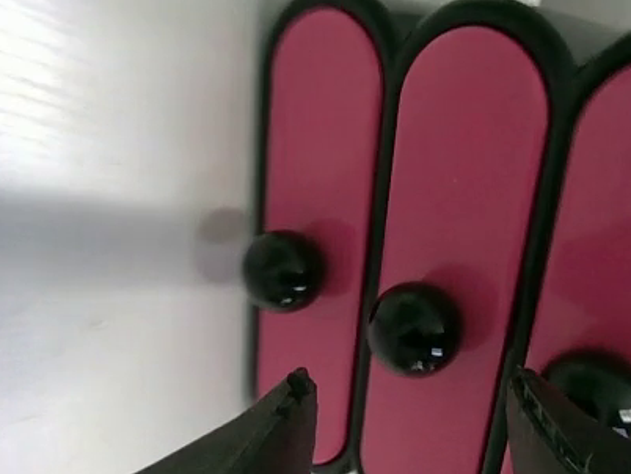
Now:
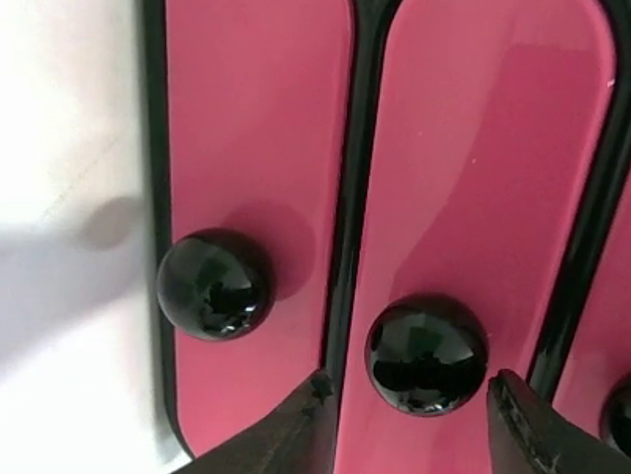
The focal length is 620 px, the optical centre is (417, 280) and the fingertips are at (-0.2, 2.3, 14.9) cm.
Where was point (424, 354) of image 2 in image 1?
[410, 327]
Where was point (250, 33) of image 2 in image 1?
[321, 97]
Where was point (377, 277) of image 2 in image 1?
[393, 271]
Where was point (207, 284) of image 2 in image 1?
[274, 268]
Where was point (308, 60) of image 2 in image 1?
[354, 114]
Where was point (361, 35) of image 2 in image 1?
[386, 95]
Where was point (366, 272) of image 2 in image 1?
[385, 268]
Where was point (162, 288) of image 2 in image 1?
[243, 270]
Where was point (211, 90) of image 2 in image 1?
[296, 135]
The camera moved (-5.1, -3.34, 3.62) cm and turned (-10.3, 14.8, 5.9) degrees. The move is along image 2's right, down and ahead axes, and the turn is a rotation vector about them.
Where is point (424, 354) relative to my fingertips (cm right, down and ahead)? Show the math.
Match in image 1: (410, 327)
Lens distortion: small
Corrected for the turn = (410, 327) rotated by (10.3, -14.8, -5.9) degrees = (245, 223)
Disparity in x = 245 − 424 = -179 px
Pixels from centre = 245 − 417 = -172 px
Depth = (focal length × move right − pixels from centre × move ahead) ÷ disparity = (620 × (-5.1) − (-172) × 3.62) ÷ (-179) = (-3162 − (-622.64)) ÷ (-179) = -2539.36 ÷ (-179) = 14.2 cm
Right of the camera = (x − centre x) × depth ÷ focal length = (424 − 417) × 14.2 ÷ 620 = 0.2 cm
Down from the camera = (y − centre y) × depth ÷ focal length = (354 − 280) × 14.2 ÷ 620 = 1.7 cm
Offset = (right, down, depth) − fingertips = (0.2, 1.7, 14.2) − (-0.2, 2.3, 14.9) = (0.4, -0.6, -0.7) cm
Would the fingertips close on that exact spot? yes
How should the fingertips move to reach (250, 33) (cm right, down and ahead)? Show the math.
Match in image 1: (321, 97)
Lens distortion: small
Corrected for the turn = (321, 97) rotated by (10.3, -14.8, -5.9) degrees = (103, -33)
Disparity in x = 103 − 250 = -147 px
Pixels from centre = 103 − 417 = -314 px
Depth = (focal length × move right − pixels from centre × move ahead) ÷ disparity = (620 × (-5.1) − (-314) × 3.62) ÷ (-147) = (-3162 − (-1136.68)) ÷ (-147) = -2025.32 ÷ (-147) = 13.8 cm
Right of the camera = (x − centre x) × depth ÷ focal length = (250 − 417) × 13.8 ÷ 620 = -3.7 cm
Down from the camera = (y − centre y) × depth ÷ focal length = (33 − 280) × 13.8 ÷ 620 = -5.5 cm
Offset = (right, down, depth) − fingertips = (-3.7, -5.5, 13.8) − (-0.2, 2.3, 14.9) = (-3.5, -7.8, -1.1) cm
Would the fingertips close on that exact spot? no
